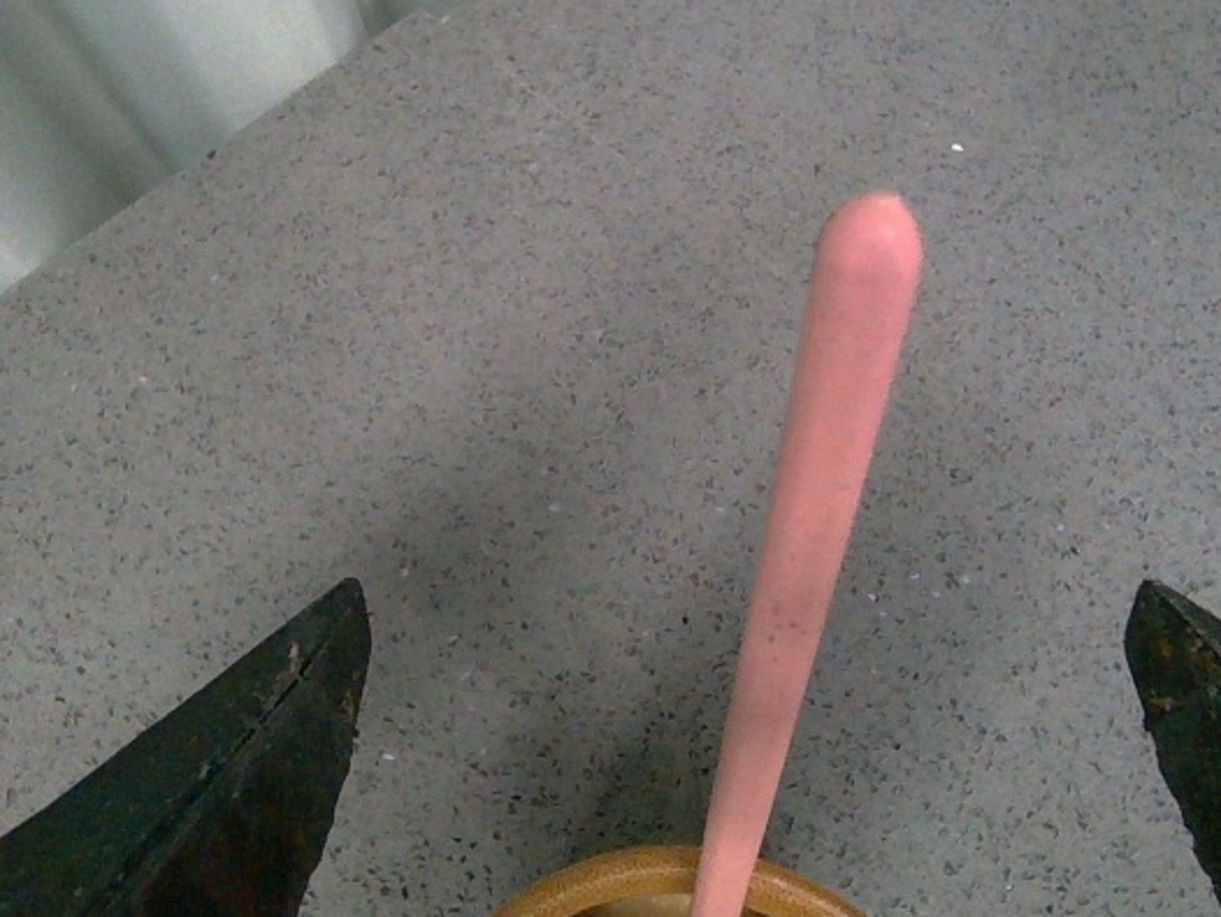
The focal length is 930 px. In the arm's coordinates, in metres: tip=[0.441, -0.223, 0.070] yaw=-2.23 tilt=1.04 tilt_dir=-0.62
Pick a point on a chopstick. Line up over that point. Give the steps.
Chopstick: pixel (818, 502)
Spot straight below the gripper: (722, 603)
Error right in the picture ≈ 0.008 m
Error up in the picture ≈ 0.003 m
Picture right, in the arm's axes = (cos(yaw), sin(yaw)) = (cos(-2.23), sin(-2.23)) = (-0.612, -0.790)
Picture up, in the arm's axes = (-sin(yaw), cos(yaw)) = (0.790, -0.612)
Move = error right × picture right + error up × picture up = 0.008 × (-0.612, -0.790) + 0.003 × (0.790, -0.612) = (-0.003, -0.008) m
Goal = tip + move = (0.441, -0.223) + (-0.003, -0.008) = (0.438, -0.231) m
Distance to move = √((-0.003)² + (-0.008)²) = 0.009 m
Lined up before moving (within 0.02 m)? 0.009 < 0.02, so yes
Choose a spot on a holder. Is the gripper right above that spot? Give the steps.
Holder: pixel (583, 899)
Spot straight below the gripper: (722, 603)
Error right in the picture ≈ -0.019 m
Error up in the picture ≈ -0.028 m
Picture right, in the arm's axes = (cos(yaw), sin(yaw)) = (cos(-2.23), sin(-2.23)) = (-0.612, -0.790)
Picture up, in the arm's axes = (-sin(yaw), cos(yaw)) = (0.790, -0.612)
Move = error right × picture right + error up × picture up = -0.019 × (-0.612, -0.790) + (-0.028) × (0.790, -0.612) = (-0.010, 0.032) m
Goal = tip + move = (0.441, -0.223) + (-0.010, 0.032) = (0.431, -0.191) m
Distance to move = √((-0.010)² + 0.032²) = 0.034 m
Lined up (within 0.02 m)? 0.034 ≥ 0.02, so no
